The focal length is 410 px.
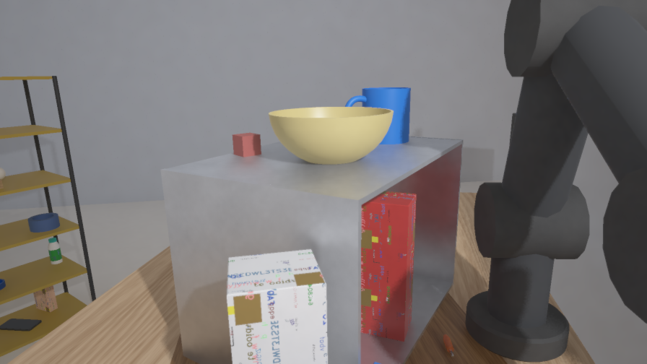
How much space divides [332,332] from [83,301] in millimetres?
1958

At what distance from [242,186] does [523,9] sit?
0.349 metres

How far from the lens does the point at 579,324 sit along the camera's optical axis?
1085mm

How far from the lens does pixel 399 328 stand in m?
0.580

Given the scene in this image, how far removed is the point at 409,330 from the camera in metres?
0.609

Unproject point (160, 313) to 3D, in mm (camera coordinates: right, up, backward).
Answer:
(-268, -215, -678)

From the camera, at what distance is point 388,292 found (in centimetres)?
57.3

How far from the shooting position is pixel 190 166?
52.2cm

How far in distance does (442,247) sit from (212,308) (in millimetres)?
419

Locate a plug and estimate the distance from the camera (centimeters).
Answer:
[448,344], 57.0 centimeters

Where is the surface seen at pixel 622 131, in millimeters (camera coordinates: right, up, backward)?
(229, 38, -316)

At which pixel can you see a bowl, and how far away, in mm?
(331, 132), 466 mm

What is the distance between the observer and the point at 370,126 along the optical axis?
0.476 metres

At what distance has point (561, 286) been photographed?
121.6 centimetres

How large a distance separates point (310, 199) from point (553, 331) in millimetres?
402

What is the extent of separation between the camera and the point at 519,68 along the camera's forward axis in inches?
17.39

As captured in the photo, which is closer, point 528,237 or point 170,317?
point 528,237

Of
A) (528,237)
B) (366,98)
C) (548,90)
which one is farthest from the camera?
(366,98)

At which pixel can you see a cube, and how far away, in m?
(246, 144), 0.573 m

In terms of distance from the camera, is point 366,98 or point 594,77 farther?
point 366,98
